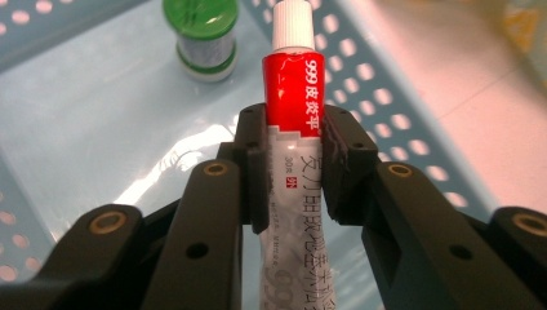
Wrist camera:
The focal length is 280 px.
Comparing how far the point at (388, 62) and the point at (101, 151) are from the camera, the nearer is the point at (388, 62).
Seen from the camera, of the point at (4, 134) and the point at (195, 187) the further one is the point at (4, 134).
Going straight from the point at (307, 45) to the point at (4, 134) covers 203 millimetres.
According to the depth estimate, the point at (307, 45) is 100 millimetres from the camera.
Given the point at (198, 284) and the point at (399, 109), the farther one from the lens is the point at (399, 109).
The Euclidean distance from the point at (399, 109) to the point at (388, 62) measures 22 millimetres.
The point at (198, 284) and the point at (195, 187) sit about 29 millimetres from each other.
